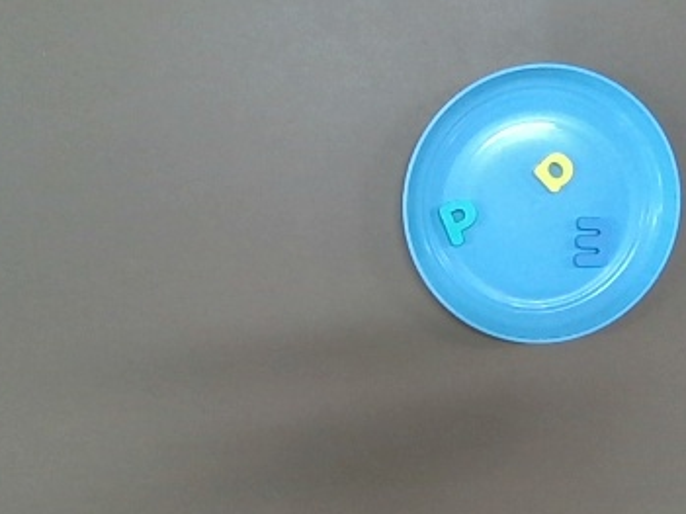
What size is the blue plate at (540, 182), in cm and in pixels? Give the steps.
Real span ≈ 19.6 cm
Edges: (541, 65), (541, 341)
Span in the image = 341 − 65 = 276 px
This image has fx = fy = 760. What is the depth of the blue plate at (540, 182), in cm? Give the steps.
Distance from the camera = focal length × real span / span in the image = 760 × 19.6 / 276 = 54.0 cm
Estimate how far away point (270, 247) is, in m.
0.556
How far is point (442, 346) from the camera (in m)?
0.573
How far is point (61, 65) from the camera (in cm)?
52.9
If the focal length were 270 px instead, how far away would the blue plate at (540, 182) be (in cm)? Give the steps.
Distance from the camera = focal length × real span / span in the image = 270 × 19.6 / 276 = 19.2 cm
